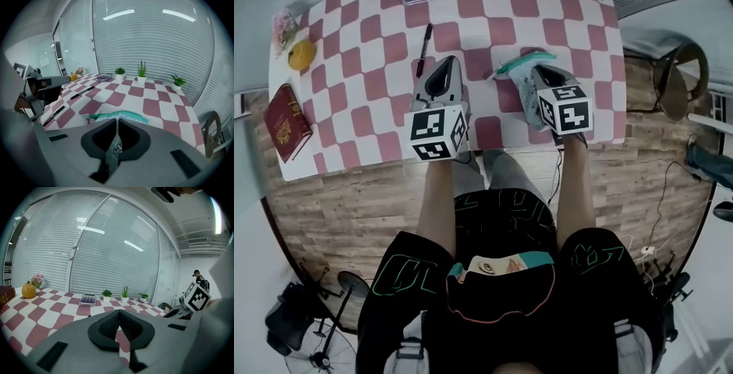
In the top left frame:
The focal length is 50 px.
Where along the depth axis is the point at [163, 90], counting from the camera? about 9.8 inches
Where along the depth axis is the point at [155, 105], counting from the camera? about 7.0 inches
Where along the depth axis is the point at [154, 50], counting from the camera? about 10.9 inches
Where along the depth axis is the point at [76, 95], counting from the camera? about 10.0 inches
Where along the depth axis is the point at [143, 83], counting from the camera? about 12.4 inches
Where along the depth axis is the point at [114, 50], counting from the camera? about 16.0 inches
